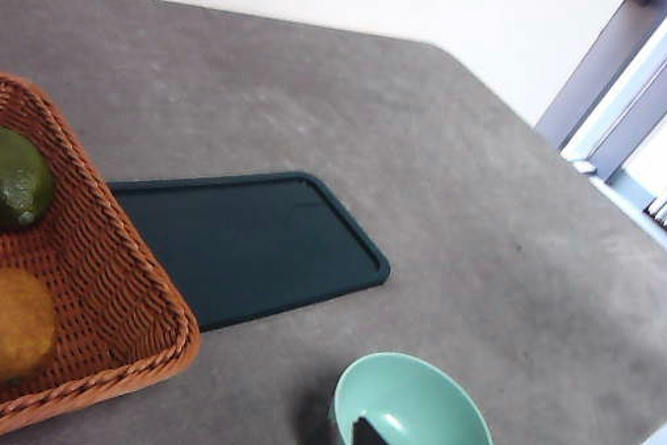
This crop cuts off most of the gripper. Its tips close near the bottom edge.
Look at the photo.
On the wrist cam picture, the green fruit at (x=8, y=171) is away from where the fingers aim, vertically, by 9 millimetres up.
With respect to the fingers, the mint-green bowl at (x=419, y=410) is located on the right.
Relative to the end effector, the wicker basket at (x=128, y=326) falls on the left.
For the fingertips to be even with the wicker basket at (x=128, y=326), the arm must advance 249 millimetres.
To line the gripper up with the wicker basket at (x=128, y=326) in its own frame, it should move 142 millimetres left and 84 millimetres down.
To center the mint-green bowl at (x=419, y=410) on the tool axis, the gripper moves 55 millimetres right and 171 millimetres down.
